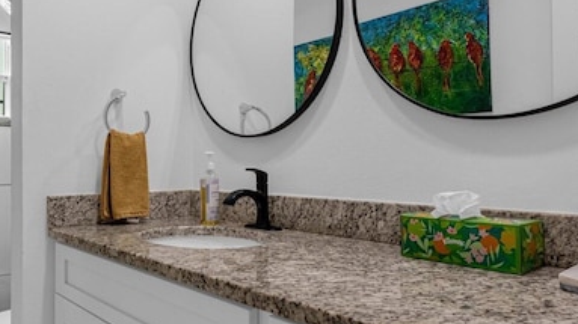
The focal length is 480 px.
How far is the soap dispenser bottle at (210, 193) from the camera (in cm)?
158.3
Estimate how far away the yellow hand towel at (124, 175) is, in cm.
159.8
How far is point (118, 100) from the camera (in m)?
1.67
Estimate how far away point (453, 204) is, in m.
1.01
